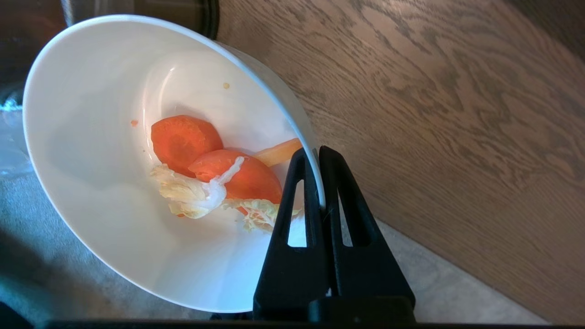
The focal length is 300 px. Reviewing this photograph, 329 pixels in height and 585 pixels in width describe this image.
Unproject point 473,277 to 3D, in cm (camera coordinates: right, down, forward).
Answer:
(40.5, 25.1, 66.4)

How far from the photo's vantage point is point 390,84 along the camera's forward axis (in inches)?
19.93

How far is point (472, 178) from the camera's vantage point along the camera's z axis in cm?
56.4

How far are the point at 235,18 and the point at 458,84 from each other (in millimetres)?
391

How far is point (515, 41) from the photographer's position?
0.456m

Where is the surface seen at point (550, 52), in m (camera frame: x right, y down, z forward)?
(0.400, -0.180, 0.458)

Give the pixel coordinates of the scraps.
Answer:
(215, 178)

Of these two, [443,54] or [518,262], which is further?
[518,262]

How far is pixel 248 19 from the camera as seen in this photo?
48.8 centimetres

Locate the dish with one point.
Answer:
(114, 183)

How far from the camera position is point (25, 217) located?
29.19 inches

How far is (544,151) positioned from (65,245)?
110.8 cm

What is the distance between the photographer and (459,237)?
24.58 inches

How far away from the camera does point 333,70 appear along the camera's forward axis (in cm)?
50.7

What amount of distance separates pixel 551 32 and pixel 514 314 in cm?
62.8

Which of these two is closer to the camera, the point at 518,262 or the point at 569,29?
the point at 569,29

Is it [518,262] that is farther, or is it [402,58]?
[518,262]

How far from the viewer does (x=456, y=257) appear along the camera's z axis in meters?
0.646

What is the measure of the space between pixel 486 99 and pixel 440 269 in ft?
1.267
